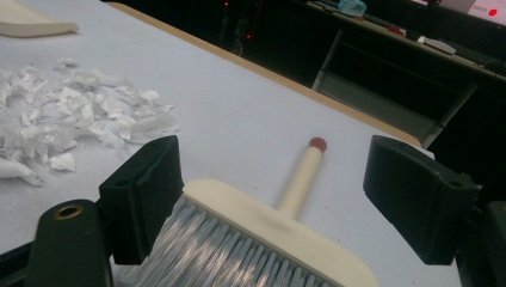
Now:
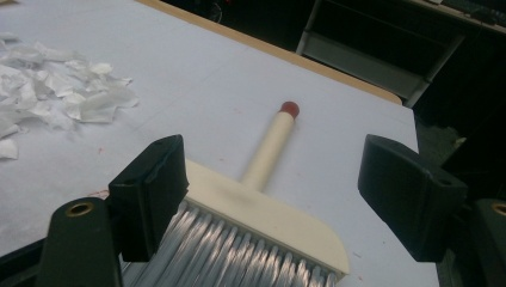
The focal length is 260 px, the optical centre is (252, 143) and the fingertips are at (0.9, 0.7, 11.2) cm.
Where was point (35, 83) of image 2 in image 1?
[93, 104]
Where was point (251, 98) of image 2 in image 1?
[281, 132]
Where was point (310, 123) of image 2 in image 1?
[338, 159]
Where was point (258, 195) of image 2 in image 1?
[293, 223]
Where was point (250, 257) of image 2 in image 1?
[287, 285]
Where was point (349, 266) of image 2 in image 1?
out of view
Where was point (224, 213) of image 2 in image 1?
[264, 238]
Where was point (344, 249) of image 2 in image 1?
[378, 283]
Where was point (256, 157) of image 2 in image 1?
[289, 188]
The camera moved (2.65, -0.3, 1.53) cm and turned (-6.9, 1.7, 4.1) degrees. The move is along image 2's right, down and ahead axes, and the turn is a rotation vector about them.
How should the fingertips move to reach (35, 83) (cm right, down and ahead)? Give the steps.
Match in image 1: (93, 104)
Lens distortion: small
With the camera's turn undone = (93, 104) rotated by (6.9, -1.7, -4.1) degrees = (75, 83)
Disparity in x = 75 - 35 = 40 px
Pixels from centre = 75 - 252 = -177 px
Depth = (focal length × move right - pixels from centre × move ahead) / disparity = (260 × 2.65 - (-177) × 1.53) / 40 = (689 - (-270.81)) / 40 = 959.81 / 40 = 24.0 cm
Right of the camera ≈ -20.3 cm
Down from the camera ≈ -5.6 cm
Offset = (right, down, depth) - fingertips = (-20.3, -5.6, 24.0) - (0.9, 0.7, 11.2) = (-21.2, -6.3, 12.8) cm
Would the fingertips close on that exact spot? no
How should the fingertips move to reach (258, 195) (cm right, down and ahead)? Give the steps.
Match in image 1: (293, 223)
Lens distortion: small
With the camera's turn undone = (293, 223) rotated by (6.9, -1.7, -4.1) degrees = (288, 187)
Disparity in x = 288 - 258 = 30 px
Pixels from centre = 288 - 252 = 36 px
Depth = (focal length × move right - pixels from centre × move ahead) / disparity = (260 × 2.65 - 36 × 1.53) / 30 = (689 - 55.08) / 30 = 633.92 / 30 = 21.1 cm
Right of the camera = (x - centre x) × depth / focal length = (258 - 252) × 21.1 / 260 = 0.5 cm
Down from the camera = (y - centre y) × depth / focal length = (195 - 143) × 21.1 / 260 = 4.2 cm
Offset = (right, down, depth) - fingertips = (0.5, 4.2, 21.1) - (0.9, 0.7, 11.2) = (-0.4, 3.5, 9.9) cm
Would the fingertips close on that exact spot? no
